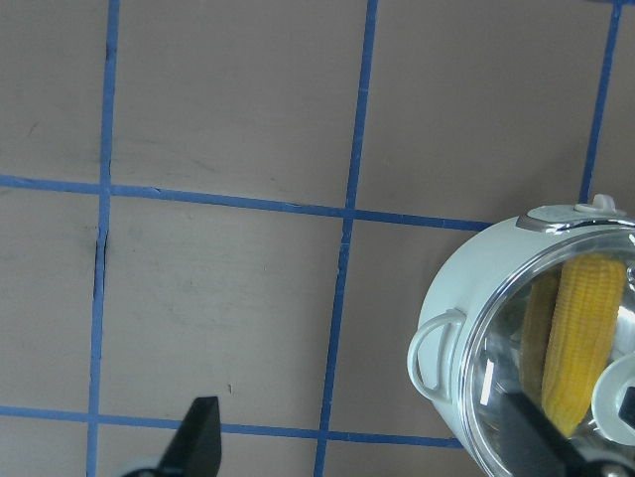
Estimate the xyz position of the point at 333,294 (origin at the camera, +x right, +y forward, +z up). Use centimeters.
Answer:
(1.2, 47.3, -5.9)

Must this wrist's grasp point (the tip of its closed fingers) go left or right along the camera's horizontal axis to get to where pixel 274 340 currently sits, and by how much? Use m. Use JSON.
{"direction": "left", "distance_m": 0.061}

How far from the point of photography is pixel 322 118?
449 millimetres

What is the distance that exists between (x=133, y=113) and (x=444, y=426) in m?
0.456

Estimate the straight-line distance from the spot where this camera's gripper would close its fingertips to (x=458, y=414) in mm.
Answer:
233

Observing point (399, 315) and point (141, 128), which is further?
point (399, 315)

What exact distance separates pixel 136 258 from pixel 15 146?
0.155 metres

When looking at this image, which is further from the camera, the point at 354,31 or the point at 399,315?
the point at 399,315

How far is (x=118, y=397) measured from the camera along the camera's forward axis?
1.562ft

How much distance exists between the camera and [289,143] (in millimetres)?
451

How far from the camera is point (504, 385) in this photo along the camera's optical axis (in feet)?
1.466

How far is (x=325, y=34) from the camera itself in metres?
0.439

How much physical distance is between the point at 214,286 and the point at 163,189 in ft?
0.358

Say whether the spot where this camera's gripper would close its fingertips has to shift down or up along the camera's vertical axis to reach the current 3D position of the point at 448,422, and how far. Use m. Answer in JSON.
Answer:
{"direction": "down", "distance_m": 0.103}

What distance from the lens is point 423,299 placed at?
0.479m

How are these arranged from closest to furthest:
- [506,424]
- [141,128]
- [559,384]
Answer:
[506,424] < [559,384] < [141,128]

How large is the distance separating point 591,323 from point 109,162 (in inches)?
18.23

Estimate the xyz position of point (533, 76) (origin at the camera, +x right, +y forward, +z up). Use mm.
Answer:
(210, 455, 160)

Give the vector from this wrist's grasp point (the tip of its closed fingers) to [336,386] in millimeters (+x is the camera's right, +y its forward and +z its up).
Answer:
(4, 327, -99)

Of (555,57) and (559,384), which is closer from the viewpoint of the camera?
(559,384)

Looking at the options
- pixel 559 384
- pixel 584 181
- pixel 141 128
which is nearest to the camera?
pixel 559 384

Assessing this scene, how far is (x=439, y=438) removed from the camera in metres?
0.501

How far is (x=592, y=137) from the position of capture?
18.36 inches

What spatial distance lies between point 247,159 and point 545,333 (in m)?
0.336

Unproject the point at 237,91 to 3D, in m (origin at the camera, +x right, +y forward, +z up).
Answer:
(-0.081, 0.442, 0.140)

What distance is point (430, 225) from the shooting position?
46.9 cm

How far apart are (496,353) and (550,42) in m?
0.310
